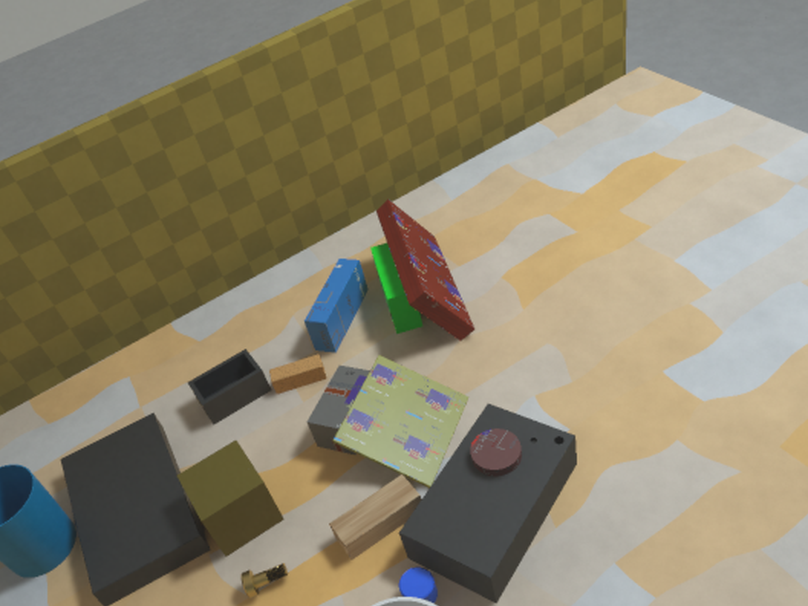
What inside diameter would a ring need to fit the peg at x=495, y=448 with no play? 0.04 m
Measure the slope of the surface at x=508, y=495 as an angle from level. 0°
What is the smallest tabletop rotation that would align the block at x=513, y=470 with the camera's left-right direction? 57°
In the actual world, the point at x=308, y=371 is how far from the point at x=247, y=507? 0.19 m
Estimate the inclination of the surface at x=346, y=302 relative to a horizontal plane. 89°
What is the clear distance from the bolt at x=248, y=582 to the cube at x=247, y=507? 0.04 m
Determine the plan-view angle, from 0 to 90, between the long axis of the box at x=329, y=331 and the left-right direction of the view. 71°
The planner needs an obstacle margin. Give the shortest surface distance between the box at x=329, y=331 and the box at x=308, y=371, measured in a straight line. 0.02 m
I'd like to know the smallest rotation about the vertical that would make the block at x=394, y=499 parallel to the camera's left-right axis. 34°
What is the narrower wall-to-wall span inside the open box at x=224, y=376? 0.03 m
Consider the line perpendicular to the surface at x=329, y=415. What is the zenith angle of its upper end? 0°
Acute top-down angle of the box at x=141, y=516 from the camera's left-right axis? 62°
